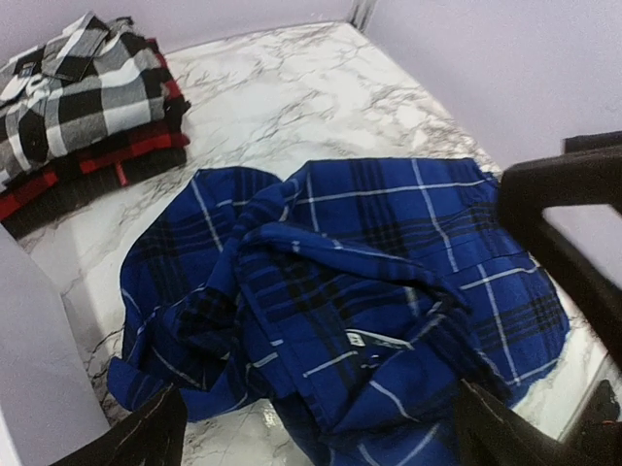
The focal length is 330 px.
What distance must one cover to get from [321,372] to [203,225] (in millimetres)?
161

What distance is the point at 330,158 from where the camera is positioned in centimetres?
32.2

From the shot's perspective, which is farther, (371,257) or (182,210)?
(182,210)

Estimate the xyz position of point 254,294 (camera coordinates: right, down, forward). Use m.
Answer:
(-0.034, 0.030, 0.175)

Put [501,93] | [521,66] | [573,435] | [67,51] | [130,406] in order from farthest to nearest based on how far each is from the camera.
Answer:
[501,93] → [521,66] → [573,435] → [67,51] → [130,406]

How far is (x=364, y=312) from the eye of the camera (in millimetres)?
181

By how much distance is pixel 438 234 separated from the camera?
0.31m

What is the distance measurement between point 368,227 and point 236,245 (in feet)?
0.51

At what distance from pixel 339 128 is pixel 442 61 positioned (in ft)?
0.86

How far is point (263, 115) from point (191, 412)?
324 mm

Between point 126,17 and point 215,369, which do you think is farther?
point 126,17

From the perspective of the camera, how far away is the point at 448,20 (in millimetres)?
417

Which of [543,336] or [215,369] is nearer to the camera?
[215,369]

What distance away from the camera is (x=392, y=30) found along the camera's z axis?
0.52m

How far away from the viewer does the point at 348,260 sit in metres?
0.17

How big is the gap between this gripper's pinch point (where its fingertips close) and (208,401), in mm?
90

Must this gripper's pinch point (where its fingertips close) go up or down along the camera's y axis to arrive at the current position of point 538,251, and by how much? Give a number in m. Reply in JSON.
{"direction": "up", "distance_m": 0.050}

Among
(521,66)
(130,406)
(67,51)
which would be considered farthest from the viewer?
(521,66)

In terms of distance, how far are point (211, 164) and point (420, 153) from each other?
0.25m

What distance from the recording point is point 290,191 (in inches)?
9.82

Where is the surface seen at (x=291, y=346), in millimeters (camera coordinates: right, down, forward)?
(-15, 63, 186)

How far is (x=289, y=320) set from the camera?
0.18 m

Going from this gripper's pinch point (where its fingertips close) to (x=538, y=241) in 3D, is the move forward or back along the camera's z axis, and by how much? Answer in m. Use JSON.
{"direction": "back", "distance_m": 0.024}

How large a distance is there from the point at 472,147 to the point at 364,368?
14.45 inches

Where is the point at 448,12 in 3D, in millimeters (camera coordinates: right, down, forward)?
(210, -363, 408)

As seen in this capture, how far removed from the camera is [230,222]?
28.4cm

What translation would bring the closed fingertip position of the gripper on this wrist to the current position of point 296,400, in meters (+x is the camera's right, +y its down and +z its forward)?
(-0.015, 0.057, 0.113)
